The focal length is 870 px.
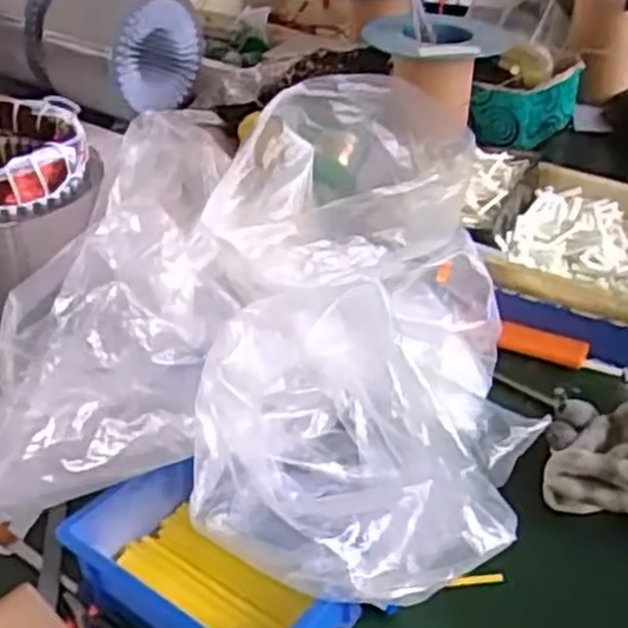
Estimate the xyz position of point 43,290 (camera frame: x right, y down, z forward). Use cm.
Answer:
(-17.0, -1.5, 55.0)

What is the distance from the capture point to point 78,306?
0.450 meters

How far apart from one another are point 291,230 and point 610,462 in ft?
0.827

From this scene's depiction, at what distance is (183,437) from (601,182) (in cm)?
50.3

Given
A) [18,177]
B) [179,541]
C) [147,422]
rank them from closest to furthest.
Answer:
1. [147,422]
2. [179,541]
3. [18,177]

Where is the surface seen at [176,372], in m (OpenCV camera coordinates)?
(-0.076, 0.033, 0.482)

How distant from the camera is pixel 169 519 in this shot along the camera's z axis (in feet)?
1.756

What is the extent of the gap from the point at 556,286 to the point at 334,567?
1.100 feet

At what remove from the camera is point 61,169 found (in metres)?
0.622

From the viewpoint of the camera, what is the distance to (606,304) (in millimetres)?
660

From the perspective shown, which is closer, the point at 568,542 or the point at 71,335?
the point at 71,335

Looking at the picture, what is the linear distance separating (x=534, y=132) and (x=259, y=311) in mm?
682

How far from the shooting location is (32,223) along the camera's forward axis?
0.609m

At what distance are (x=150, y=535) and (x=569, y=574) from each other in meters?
0.254

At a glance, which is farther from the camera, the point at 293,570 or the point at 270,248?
the point at 270,248

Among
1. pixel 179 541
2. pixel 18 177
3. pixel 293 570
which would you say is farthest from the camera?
pixel 18 177

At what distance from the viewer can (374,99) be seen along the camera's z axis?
0.671m

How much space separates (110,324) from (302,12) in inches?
39.42

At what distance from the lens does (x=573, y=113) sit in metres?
1.083

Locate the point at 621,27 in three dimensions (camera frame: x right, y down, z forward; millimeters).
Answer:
(385, -358, 1073)

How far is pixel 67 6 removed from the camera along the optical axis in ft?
3.337

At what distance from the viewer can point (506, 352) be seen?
0.687 meters

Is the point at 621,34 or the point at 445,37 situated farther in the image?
the point at 621,34
